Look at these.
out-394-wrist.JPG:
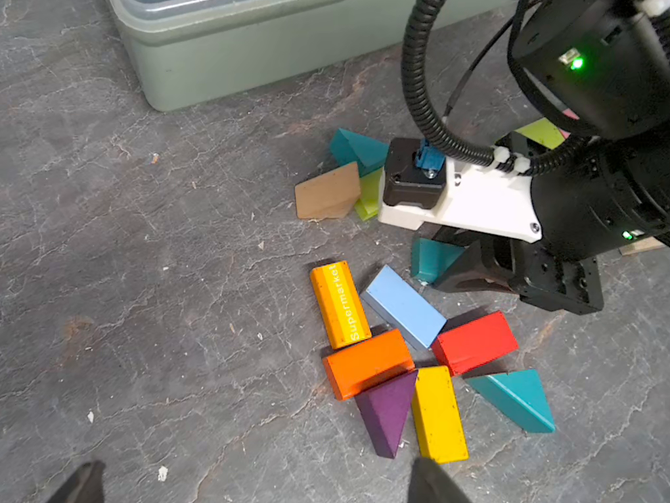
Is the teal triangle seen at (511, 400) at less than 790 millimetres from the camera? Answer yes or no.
Yes
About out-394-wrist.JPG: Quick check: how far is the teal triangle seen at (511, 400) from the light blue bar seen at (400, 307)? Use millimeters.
95 millimetres
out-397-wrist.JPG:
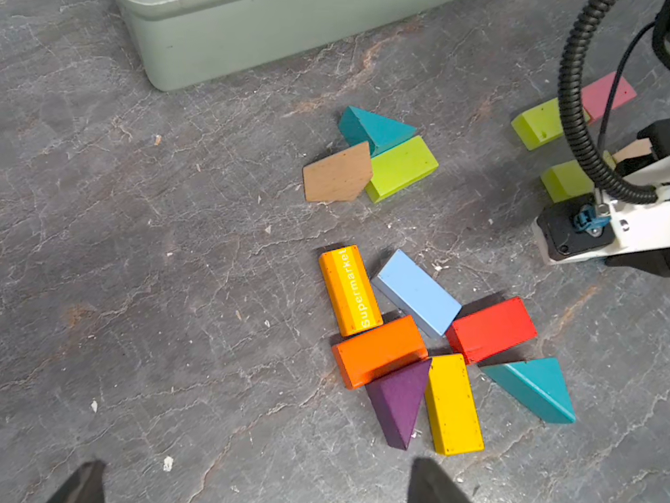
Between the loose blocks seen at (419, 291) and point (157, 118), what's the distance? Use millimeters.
239 millimetres
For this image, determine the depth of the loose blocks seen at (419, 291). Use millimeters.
339 millimetres
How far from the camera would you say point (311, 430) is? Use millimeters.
302 millimetres
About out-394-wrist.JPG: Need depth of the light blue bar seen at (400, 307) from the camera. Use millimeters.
350 millimetres
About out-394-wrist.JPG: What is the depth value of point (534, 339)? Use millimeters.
393 millimetres
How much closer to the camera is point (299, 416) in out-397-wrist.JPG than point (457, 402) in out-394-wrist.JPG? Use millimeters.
52 millimetres
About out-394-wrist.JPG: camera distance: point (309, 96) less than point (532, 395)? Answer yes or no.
No
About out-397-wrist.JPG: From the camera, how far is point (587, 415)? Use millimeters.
364 millimetres
